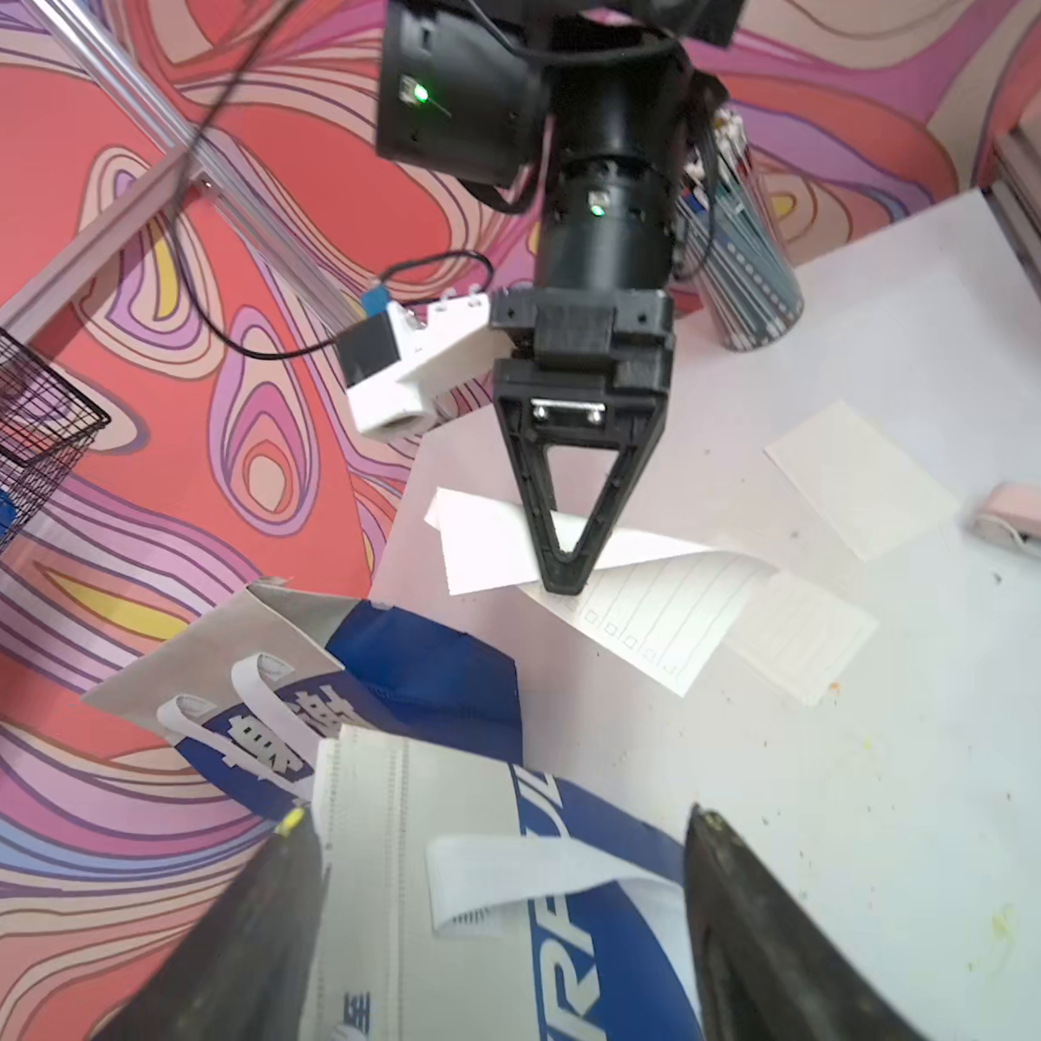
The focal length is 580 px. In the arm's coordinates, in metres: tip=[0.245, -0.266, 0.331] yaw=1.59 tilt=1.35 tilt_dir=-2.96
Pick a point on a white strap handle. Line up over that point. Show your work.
White strap handle: at (517, 879)
Where the gripper would land: below the image
Gap right in the image ~ -0.075 m
Gap up in the image ~ 0.038 m
Image right, in the arm's axes = (cos(yaw), sin(yaw)) = (cos(1.59), sin(1.59)) = (-0.019, 1.000)
Image up, in the arm's axes = (-sin(yaw), cos(yaw)) = (-1.000, -0.019)
Move = gap right * image right + gap up * image up = -0.075 * (-0.019, 1.000) + 0.038 * (-1.000, -0.019) = (-0.037, -0.076) m
Goal = tip + move = (0.245, -0.266) + (-0.037, -0.076) = (0.208, -0.342) m
Length of the move = sqrt((-0.037)**2 + (-0.076)**2) = 0.085 m
Lined up before moving (within 0.02 m)? 0.085 >= 0.02, so no
